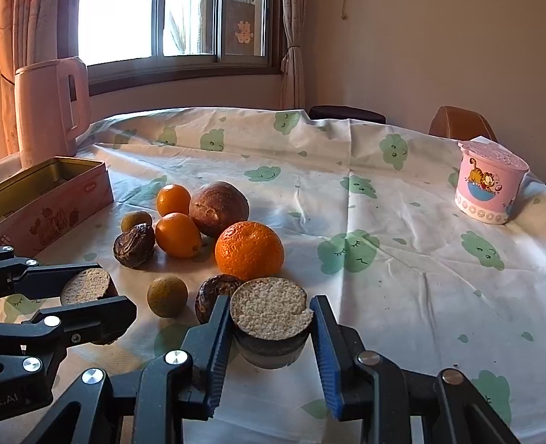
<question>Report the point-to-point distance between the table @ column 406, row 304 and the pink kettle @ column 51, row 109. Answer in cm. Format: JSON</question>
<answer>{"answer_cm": 62.4}</answer>
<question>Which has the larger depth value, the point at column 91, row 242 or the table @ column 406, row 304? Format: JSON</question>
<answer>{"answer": "point at column 91, row 242"}</answer>
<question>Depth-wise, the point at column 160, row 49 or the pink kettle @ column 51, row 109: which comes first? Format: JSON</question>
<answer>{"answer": "pink kettle @ column 51, row 109"}</answer>
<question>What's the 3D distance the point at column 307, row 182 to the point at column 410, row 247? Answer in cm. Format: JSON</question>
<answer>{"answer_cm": 15.8}</answer>
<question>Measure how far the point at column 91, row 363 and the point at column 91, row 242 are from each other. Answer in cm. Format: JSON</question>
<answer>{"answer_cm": 13.2}</answer>
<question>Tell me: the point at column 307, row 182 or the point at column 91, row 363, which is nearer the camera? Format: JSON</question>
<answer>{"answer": "point at column 91, row 363"}</answer>
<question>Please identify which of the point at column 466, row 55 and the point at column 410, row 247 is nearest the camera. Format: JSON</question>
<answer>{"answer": "point at column 410, row 247"}</answer>
